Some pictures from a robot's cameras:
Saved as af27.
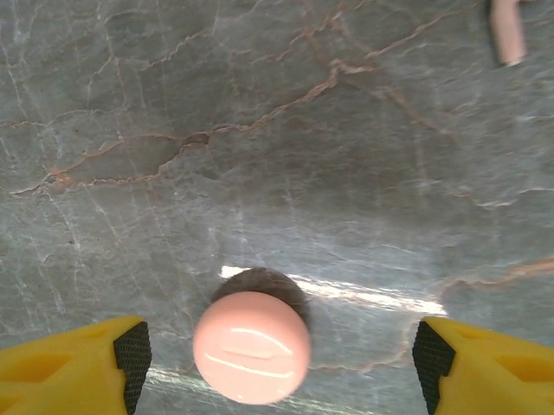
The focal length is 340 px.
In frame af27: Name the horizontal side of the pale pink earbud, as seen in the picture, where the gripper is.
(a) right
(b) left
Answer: b
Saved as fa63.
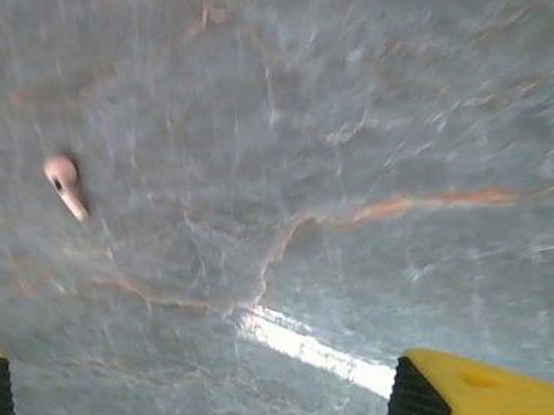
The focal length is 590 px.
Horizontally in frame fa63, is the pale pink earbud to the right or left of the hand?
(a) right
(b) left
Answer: b
